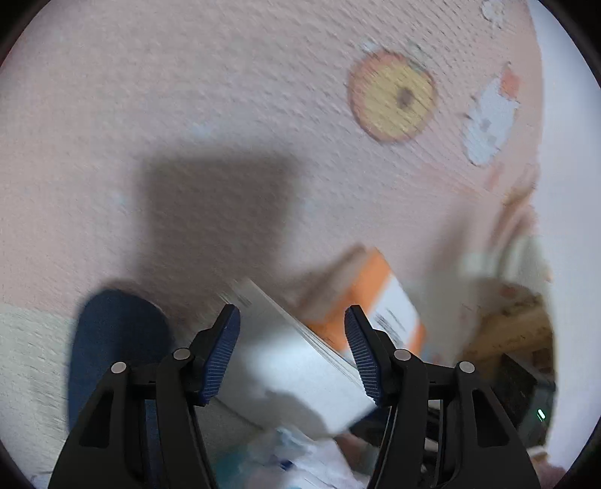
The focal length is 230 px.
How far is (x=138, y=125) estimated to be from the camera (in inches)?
3.92

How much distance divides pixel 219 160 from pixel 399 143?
0.15 meters

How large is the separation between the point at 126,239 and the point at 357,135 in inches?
7.26

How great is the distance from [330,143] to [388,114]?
65mm

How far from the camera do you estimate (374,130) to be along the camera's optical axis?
16.4cm

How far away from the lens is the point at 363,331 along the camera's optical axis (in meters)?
0.09

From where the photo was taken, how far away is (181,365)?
0.210 feet

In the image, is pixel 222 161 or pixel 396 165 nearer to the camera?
pixel 222 161

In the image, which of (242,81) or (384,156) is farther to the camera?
(384,156)

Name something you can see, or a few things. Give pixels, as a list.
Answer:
- book [297,361]

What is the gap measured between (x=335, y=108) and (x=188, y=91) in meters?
0.10

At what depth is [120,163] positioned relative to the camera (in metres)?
0.11

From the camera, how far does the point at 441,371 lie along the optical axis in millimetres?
65

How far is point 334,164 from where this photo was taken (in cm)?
16.4

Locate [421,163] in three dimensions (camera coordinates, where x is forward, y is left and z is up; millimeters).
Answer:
(197, -123, 87)

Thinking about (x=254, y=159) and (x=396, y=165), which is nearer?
(x=254, y=159)

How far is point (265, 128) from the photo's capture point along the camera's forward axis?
135 millimetres

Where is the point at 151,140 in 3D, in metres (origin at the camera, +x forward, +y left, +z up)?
(0.110, 0.090, 0.067)
